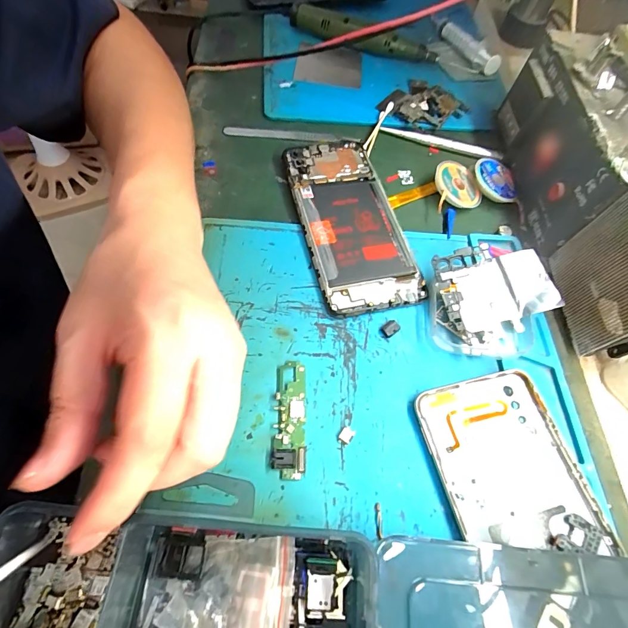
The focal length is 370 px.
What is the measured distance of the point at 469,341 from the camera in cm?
24.3

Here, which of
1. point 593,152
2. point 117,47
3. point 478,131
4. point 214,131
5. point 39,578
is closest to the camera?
point 39,578

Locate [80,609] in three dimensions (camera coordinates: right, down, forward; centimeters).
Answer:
(-10.2, 12.8, 16.2)

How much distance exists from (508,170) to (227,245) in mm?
242

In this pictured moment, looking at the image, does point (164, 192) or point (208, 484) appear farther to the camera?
point (164, 192)

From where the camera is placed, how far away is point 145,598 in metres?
0.168

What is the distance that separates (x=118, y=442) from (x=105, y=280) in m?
0.068

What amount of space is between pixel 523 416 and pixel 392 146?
250 millimetres

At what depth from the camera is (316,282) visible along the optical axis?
0.259 meters

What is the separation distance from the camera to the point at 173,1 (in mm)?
833

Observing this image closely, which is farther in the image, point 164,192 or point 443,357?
point 443,357

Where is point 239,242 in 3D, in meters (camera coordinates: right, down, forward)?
(-0.054, -0.052, 0.271)

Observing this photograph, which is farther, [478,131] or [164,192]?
[478,131]

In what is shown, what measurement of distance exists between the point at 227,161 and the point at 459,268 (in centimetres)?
20.4

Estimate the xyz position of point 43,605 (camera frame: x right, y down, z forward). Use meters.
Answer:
(-0.117, 0.126, 0.161)

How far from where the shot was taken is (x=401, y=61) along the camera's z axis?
38.5cm

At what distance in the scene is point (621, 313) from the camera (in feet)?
0.743

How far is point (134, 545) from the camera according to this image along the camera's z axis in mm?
173

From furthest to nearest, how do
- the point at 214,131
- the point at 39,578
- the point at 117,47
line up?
the point at 214,131 → the point at 117,47 → the point at 39,578

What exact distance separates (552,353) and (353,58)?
343 mm

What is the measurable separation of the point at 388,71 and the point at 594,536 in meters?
0.416

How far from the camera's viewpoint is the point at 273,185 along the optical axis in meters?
0.305

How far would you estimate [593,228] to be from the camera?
0.241m
